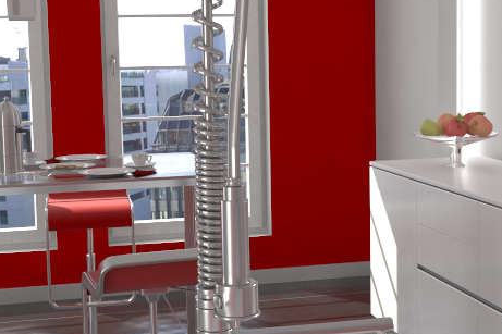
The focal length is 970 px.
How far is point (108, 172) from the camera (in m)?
3.516
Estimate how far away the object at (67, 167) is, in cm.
371.1
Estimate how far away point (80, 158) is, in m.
4.002
